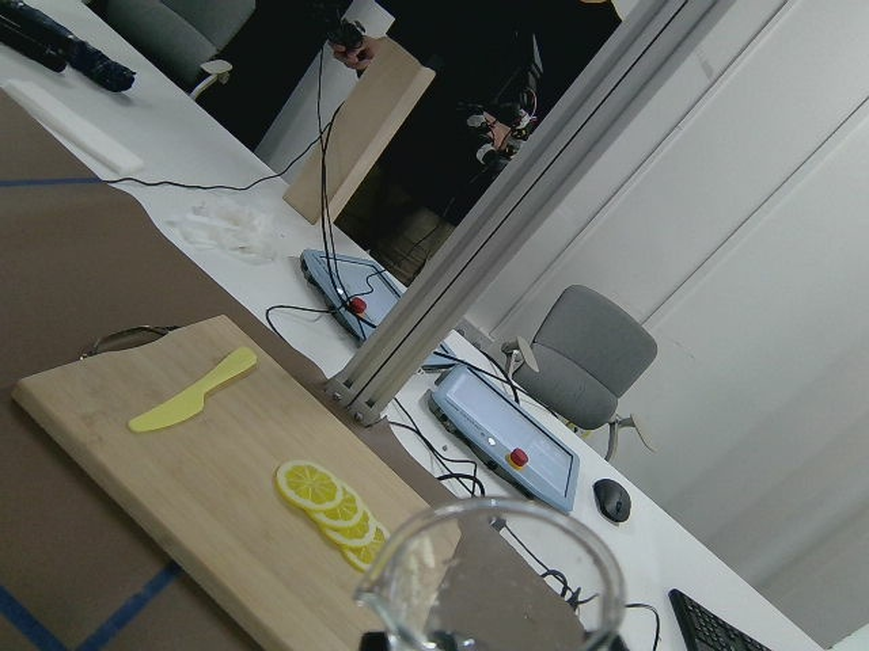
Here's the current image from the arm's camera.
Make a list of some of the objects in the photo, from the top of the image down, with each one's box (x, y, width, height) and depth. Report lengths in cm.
1. wooden board: [284, 38, 150, 186]; 123.4 cm
2. clear plastic bag: [171, 198, 105, 65]; 105.0 cm
3. gray office chair: [513, 285, 144, 175]; 218.6 cm
4. wooden cutting board: [14, 316, 412, 335]; 47.0 cm
5. yellow plastic knife: [128, 347, 129, 86]; 52.2 cm
6. lemon slice: [276, 460, 68, 51]; 53.0 cm
7. black computer mouse: [593, 479, 38, 45]; 117.1 cm
8. lemon slice: [308, 483, 59, 46]; 52.7 cm
9. lemon slice: [320, 510, 57, 38]; 52.7 cm
10. lemon slice: [341, 522, 47, 50]; 51.3 cm

